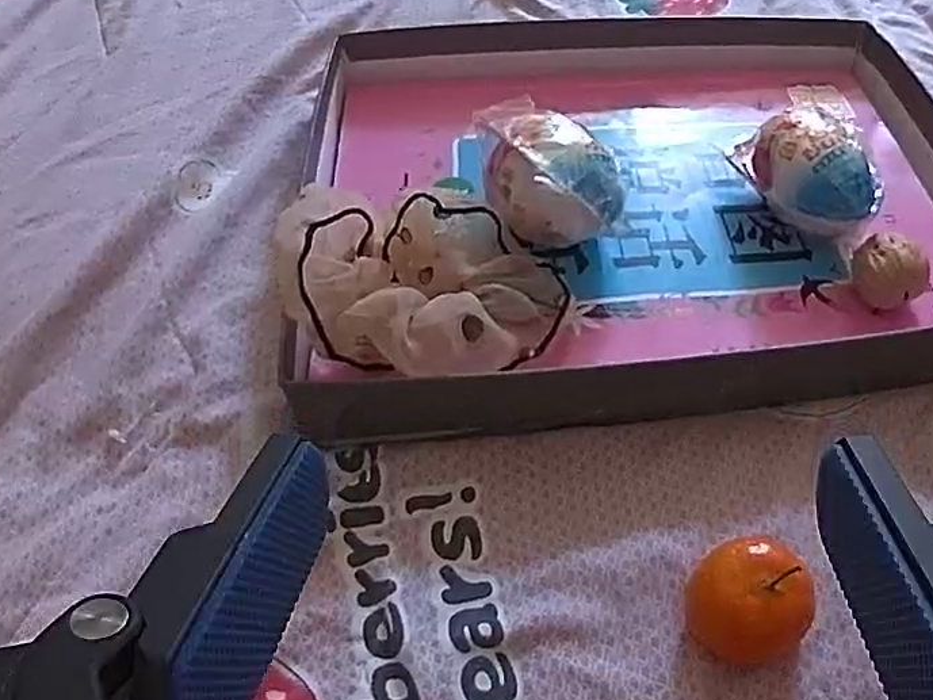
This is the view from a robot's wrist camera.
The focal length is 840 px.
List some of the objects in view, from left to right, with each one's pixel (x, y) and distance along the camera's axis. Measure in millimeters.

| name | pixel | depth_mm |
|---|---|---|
| plastic wrapped ball | [553, 184] | 317 |
| plastic wrapped ball | [811, 167] | 336 |
| plastic wrapped ball | [888, 270] | 318 |

